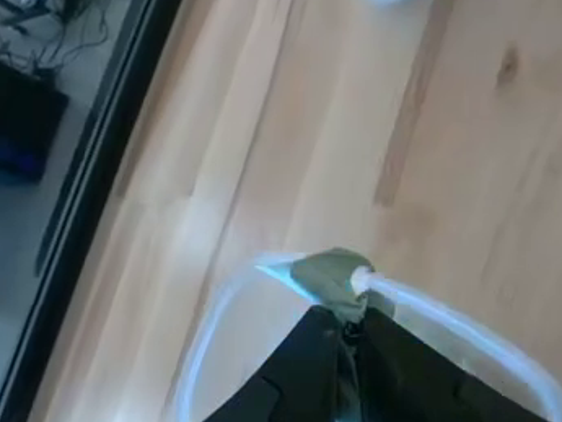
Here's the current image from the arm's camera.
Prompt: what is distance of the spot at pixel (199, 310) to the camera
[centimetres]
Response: about 29.0 centimetres

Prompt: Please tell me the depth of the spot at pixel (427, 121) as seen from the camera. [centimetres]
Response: about 23.8 centimetres

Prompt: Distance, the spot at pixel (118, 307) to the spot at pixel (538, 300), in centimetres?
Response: about 25.4 centimetres

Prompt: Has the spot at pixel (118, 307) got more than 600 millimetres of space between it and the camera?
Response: no

